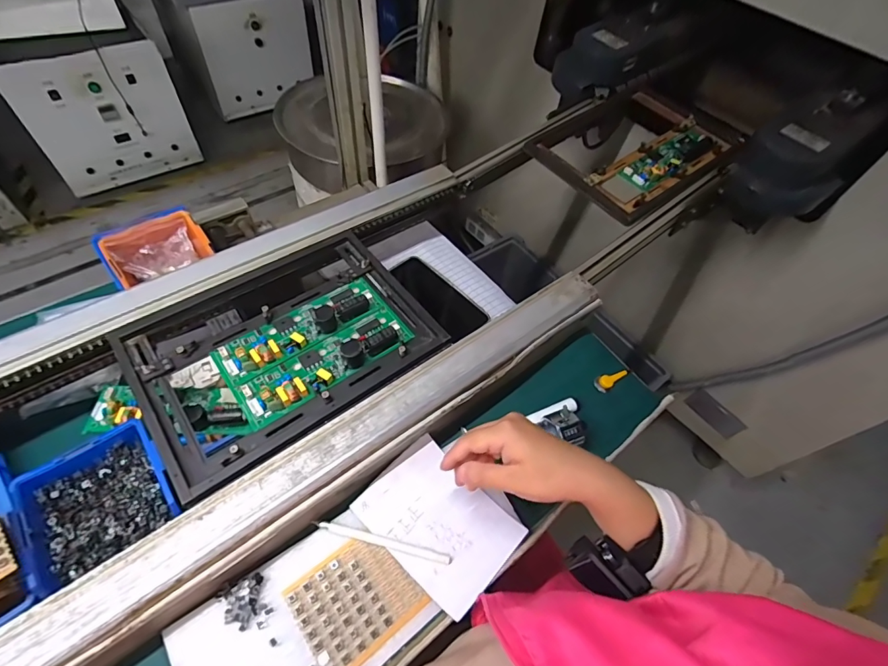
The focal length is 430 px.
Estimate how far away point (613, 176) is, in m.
0.699
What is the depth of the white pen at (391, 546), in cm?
40.4
